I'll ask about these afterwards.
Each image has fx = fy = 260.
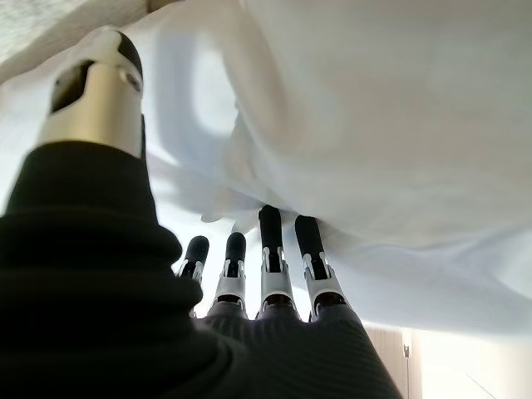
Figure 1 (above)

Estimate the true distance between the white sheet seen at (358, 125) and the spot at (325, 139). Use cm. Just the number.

1.3

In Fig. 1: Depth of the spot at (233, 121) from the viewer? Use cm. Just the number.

11.1

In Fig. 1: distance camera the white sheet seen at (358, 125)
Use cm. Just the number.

10.4

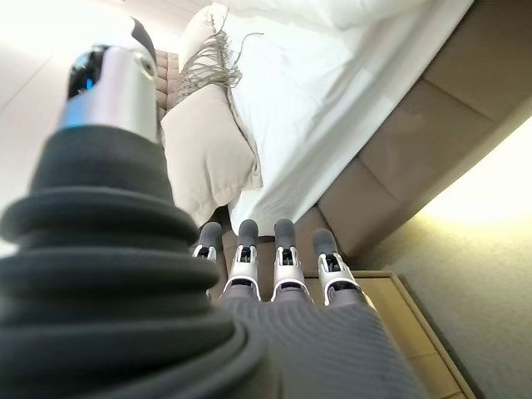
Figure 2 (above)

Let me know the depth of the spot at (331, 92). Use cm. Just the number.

56.4

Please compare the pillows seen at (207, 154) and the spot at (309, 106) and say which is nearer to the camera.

spot at (309, 106)

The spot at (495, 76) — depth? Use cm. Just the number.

43.7

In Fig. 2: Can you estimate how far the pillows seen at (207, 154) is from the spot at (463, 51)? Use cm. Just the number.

63.6

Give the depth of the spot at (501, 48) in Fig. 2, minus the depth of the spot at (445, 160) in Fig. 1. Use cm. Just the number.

32.5

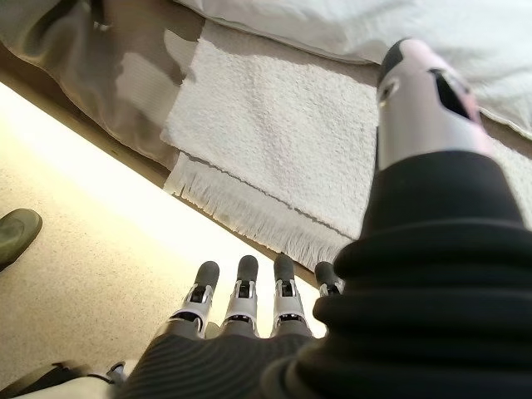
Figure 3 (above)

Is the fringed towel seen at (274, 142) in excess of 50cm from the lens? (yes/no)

no

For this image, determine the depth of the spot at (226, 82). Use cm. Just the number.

31.5

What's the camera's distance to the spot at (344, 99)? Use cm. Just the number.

29.0

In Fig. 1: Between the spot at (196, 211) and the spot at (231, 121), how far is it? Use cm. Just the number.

5.5

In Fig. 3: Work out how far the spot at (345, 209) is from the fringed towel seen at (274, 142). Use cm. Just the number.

11.8

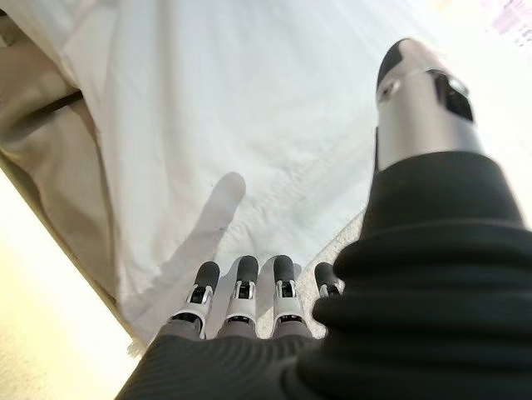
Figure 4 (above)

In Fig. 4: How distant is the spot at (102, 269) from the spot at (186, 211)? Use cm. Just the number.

16.7

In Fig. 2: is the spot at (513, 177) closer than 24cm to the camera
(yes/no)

no

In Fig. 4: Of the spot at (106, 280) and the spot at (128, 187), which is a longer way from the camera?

spot at (106, 280)

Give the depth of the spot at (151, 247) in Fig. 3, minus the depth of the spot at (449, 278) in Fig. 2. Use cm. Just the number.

-10.4

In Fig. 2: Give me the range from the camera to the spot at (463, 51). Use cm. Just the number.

47.6

